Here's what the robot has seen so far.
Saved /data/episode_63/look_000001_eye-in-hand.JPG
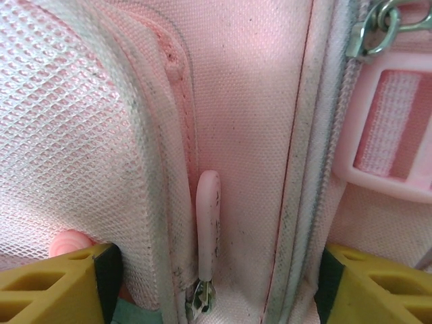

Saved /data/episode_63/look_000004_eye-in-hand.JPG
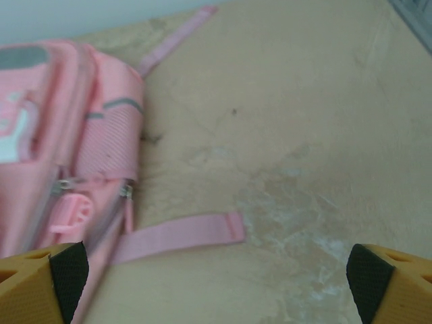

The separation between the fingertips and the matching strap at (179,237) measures 14.6 centimeters.
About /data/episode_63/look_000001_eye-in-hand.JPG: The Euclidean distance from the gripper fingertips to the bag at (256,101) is 5.5 centimeters.
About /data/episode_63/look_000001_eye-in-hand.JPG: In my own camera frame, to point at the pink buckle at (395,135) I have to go up.
